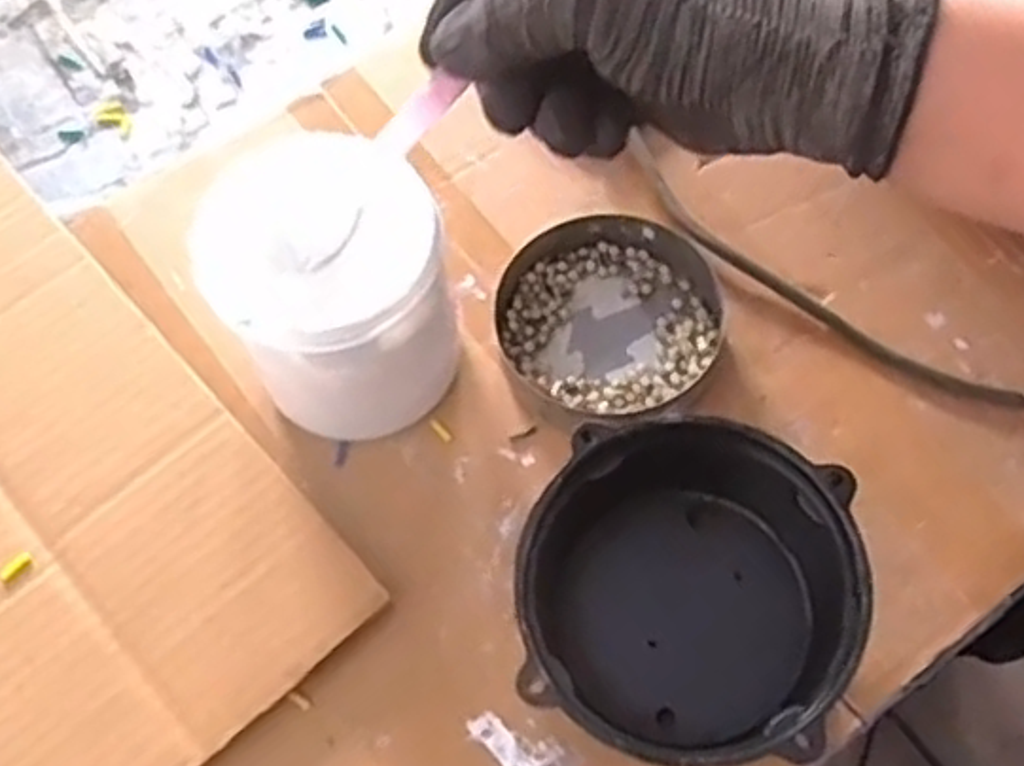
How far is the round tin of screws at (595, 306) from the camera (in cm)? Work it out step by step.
Opposite edges: (494, 318), (724, 318)
Actual span ≈ 11.0 cm
Span in pixels = 724 - 494 = 230 px
Focal length ≈ 1110 px
Distance from the camera = focal length · actual span / span in pixels = 1110 · 11.0 / 230 = 53.1 cm
